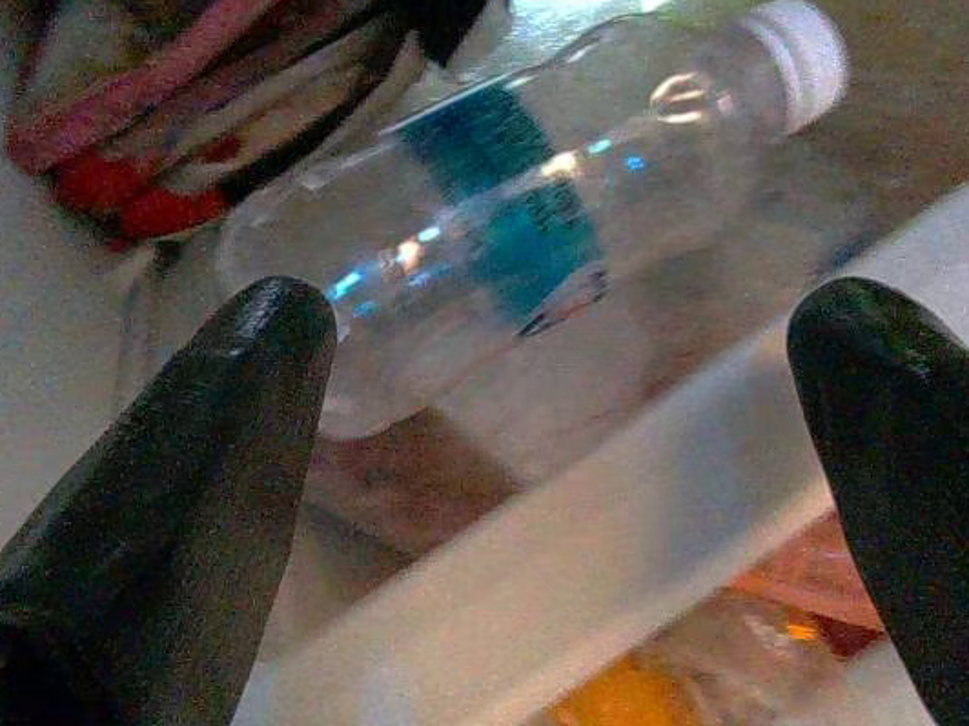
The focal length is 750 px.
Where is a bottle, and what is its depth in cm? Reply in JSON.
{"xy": [494, 211], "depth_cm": 15.0}
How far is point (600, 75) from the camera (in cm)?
15.9
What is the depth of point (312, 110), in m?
0.309
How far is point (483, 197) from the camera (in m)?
0.150
